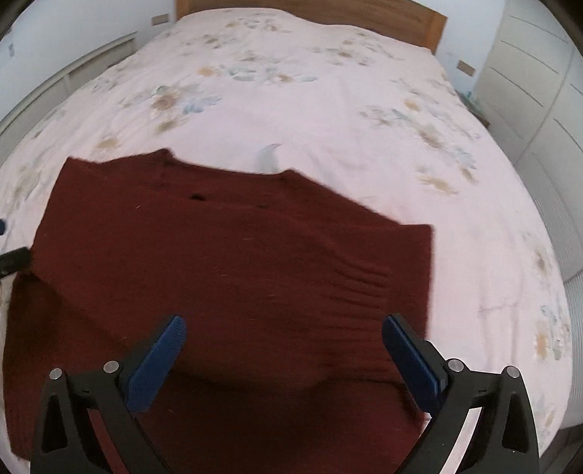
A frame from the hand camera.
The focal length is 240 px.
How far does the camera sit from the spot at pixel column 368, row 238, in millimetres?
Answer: 225 millimetres
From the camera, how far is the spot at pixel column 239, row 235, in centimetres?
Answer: 20.6 centimetres
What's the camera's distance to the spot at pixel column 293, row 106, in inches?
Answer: 15.5 inches
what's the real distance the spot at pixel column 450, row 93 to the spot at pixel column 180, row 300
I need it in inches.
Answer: 49.9 inches
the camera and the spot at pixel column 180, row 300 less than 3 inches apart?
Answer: no
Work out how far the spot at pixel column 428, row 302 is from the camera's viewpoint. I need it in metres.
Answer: 0.196 metres
